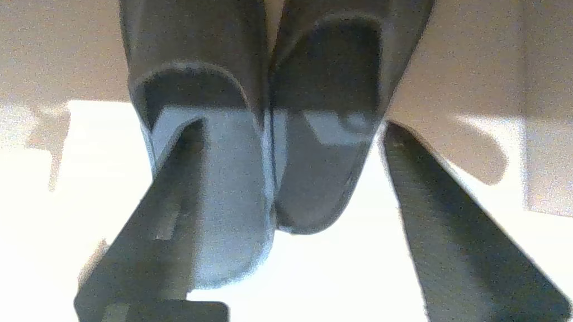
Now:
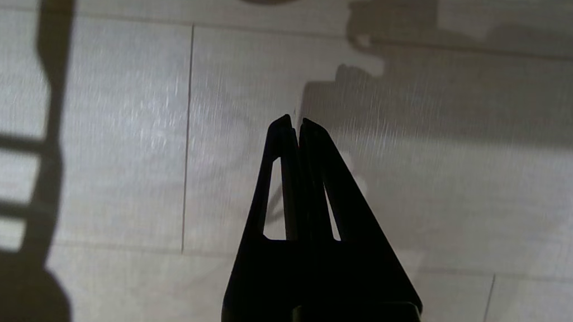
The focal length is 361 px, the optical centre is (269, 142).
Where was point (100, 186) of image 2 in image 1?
out of view
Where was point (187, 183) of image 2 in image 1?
out of view
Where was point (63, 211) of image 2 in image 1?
out of view
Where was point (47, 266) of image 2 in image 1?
out of view
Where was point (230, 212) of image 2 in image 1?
out of view
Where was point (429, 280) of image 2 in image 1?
out of view
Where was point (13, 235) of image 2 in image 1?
out of view
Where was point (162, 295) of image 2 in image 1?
out of view
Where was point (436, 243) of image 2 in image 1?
out of view
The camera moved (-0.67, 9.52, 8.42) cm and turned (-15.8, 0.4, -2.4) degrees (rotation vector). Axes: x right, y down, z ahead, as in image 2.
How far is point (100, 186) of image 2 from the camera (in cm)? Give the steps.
Same point in image 1: out of view, so can't triangulate
Depth by eye ≈ 30.7 cm
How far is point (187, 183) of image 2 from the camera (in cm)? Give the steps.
Same point in image 1: out of view, so can't triangulate
Depth by eye ≈ 30.7 cm
